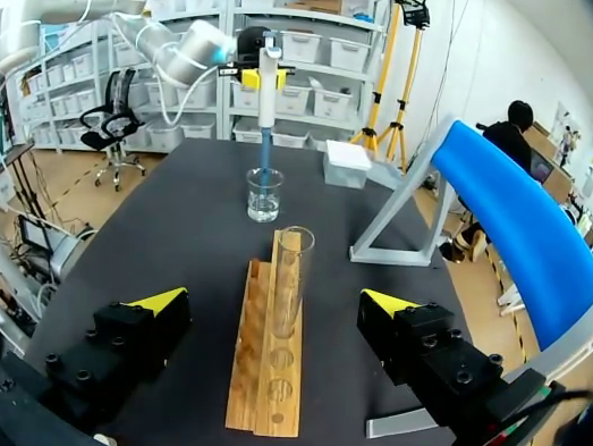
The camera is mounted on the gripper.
Camera-to-pixel (383, 168) range? Reply in plain English. Roughly 63.8 centimeters.
Looking at this photo, what's the depth of pixel (426, 200)? Reply in plain English. The camera is 209.5 centimeters from pixel (426, 200).
Quick one: pixel (268, 253) or pixel (101, 221), which is farther out from the camera? Reply in plain English. Probably pixel (101, 221).
What's the distance to pixel (467, 177) from the camera position? Reply in plain English. 20.2 centimeters, roughly.
If I'm looking through this camera, how far away is pixel (339, 271)? Reply in plain English. Approximately 38.0 centimeters.
